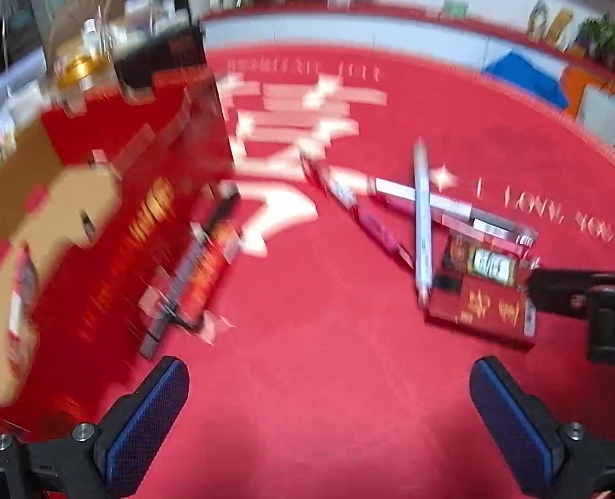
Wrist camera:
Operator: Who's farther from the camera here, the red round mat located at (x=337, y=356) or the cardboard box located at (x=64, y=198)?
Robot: cardboard box
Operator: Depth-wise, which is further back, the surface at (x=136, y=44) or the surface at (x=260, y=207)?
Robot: surface at (x=136, y=44)
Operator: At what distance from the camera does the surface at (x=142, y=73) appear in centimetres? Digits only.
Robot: 37.7
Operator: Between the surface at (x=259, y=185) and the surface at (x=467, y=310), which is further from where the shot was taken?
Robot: surface at (x=259, y=185)
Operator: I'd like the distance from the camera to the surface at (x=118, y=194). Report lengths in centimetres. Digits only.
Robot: 14.9
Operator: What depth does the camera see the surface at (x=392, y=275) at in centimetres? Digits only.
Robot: 19.7
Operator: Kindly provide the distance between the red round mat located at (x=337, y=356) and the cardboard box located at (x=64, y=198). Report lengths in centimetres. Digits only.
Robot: 32.2
